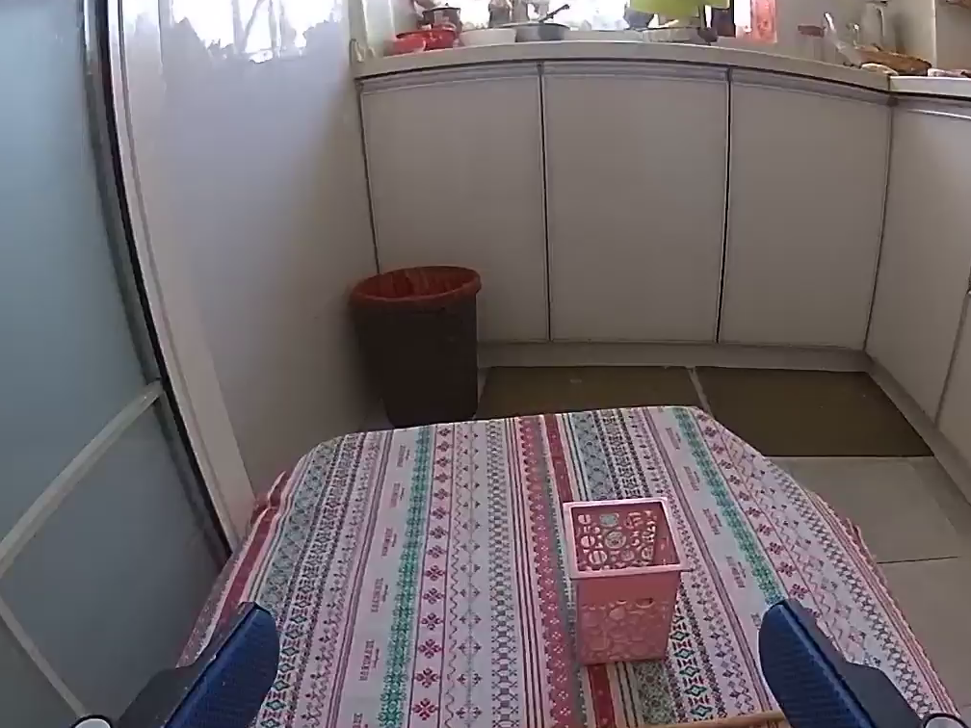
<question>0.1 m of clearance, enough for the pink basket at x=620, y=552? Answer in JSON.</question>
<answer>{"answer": true}</answer>
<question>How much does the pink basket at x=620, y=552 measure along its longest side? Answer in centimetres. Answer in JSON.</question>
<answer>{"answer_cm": 11.7}</answer>
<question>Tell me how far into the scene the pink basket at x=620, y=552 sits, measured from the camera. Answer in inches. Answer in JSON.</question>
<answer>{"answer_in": 17.4}</answer>
